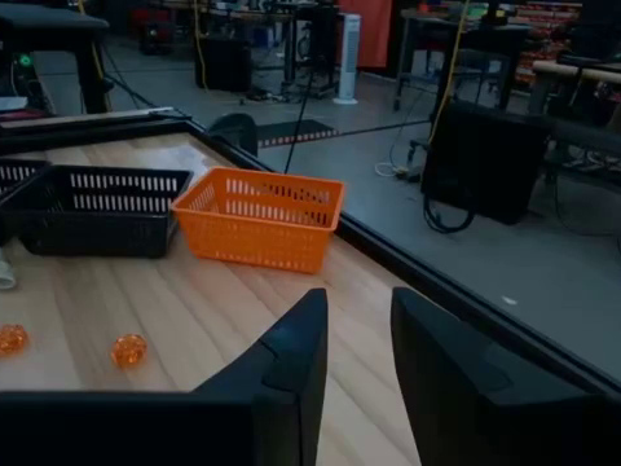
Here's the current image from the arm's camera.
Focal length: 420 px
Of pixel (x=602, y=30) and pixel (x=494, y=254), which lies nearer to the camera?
Pixel (x=494, y=254) is the nearer one.
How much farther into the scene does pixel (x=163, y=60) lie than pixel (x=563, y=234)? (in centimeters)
by 300 centimetres
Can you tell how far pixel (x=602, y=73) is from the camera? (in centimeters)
It's roughly 229 centimetres from the lens.
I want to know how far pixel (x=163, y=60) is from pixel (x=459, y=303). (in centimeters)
It comes to 583 centimetres.
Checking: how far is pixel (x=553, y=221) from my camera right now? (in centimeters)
About 251 centimetres.
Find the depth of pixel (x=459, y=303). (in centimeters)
Close to 36 centimetres.
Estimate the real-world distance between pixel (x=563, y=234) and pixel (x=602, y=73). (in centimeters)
Straight line: 92 centimetres.
